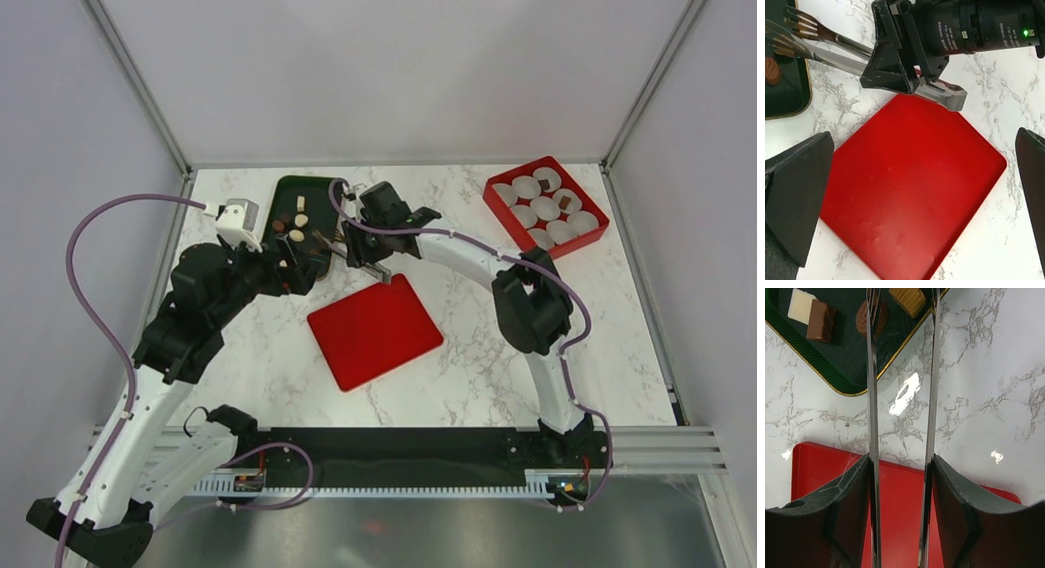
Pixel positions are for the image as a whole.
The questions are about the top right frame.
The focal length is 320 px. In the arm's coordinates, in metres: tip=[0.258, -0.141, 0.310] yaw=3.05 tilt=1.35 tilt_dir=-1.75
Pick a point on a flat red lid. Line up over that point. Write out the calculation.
Flat red lid: pixel (913, 188)
Going straight down, the gripper lands at: (840, 213)
Error right in the picture ~ 0.094 m
Error up in the picture ~ 0.036 m
Picture right, in the arm's axes = (cos(yaw), sin(yaw)) = (cos(3.05), sin(3.05)) = (-0.996, 0.091)
Picture up, in the arm's axes = (-sin(yaw), cos(yaw)) = (-0.091, -0.996)
Move = error right * picture right + error up * picture up = 0.094 * (-0.996, 0.091) + 0.036 * (-0.091, -0.996) = (-0.097, -0.027) m
New position = tip + move = (0.258, -0.141) + (-0.097, -0.027) = (0.161, -0.168) m
Distance to move = sqrt((-0.097)**2 + (-0.027)**2) = 0.101 m
Already lined up (within 0.02 m)? 0.101 >= 0.02, so no
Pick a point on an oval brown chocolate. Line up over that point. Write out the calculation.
Oval brown chocolate: pixel (771, 70)
Going straight down, the gripper lands at: (840, 213)
Error right in the picture ~ -0.110 m
Error up in the picture ~ 0.168 m
Picture right, in the arm's axes = (cos(yaw), sin(yaw)) = (cos(3.05), sin(3.05)) = (-0.996, 0.091)
Picture up, in the arm's axes = (-sin(yaw), cos(yaw)) = (-0.091, -0.996)
Move = error right * picture right + error up * picture up = -0.110 * (-0.996, 0.091) + 0.168 * (-0.091, -0.996) = (0.094, -0.177) m
New position = tip + move = (0.258, -0.141) + (0.094, -0.177) = (0.352, -0.318) m
Distance to move = sqrt(0.094**2 + (-0.177)**2) = 0.200 m
Already lined up (within 0.02 m)? 0.200 >= 0.02, so no
